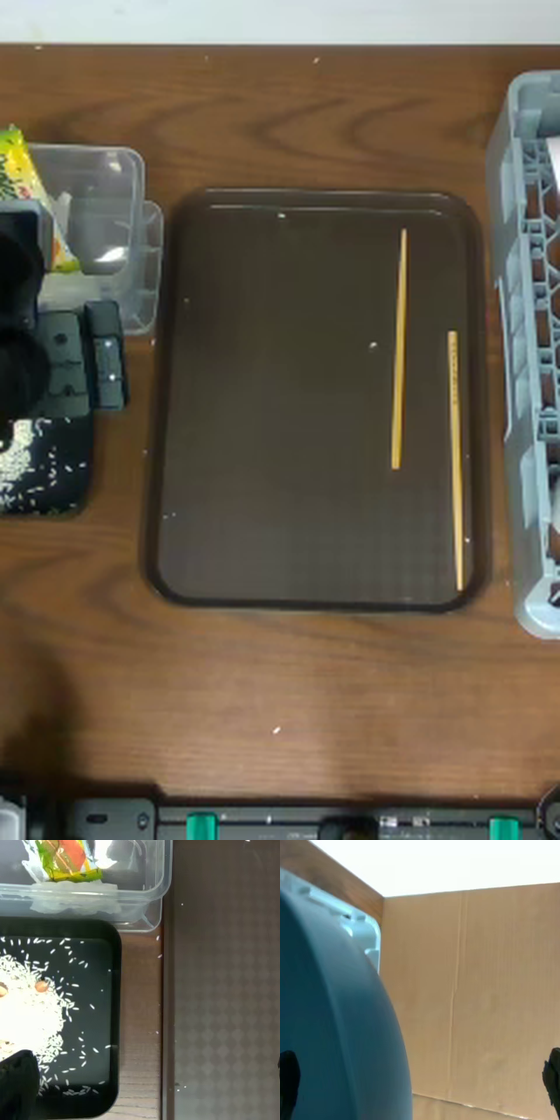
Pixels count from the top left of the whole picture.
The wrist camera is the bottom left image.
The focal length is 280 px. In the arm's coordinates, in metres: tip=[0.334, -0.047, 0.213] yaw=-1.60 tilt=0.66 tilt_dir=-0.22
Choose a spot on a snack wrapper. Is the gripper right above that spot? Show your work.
Snack wrapper: pixel (55, 841)
Where the gripper would land: (126, 1031)
Gap right in the image ≈ -0.073 m
Gap up in the image ≈ 0.174 m
Image right, in the arm's axes = (cos(yaw), sin(yaw)) = (cos(-1.60), sin(-1.60)) = (-0.029, -1.000)
Image up, in the arm's axes = (-sin(yaw), cos(yaw)) = (1.000, -0.029)
Move = gap right * image right + gap up * image up = -0.073 * (-0.029, -1.000) + 0.174 * (1.000, -0.029) = (0.176, 0.068) m
Target = tip + move = (0.334, -0.047) + (0.176, 0.068) = (0.510, 0.021) m
Distance to move = sqrt(0.176^2 + 0.068^2) = 0.189 m
Lined up (within 0.02 m)? 0.189 >= 0.02, so no
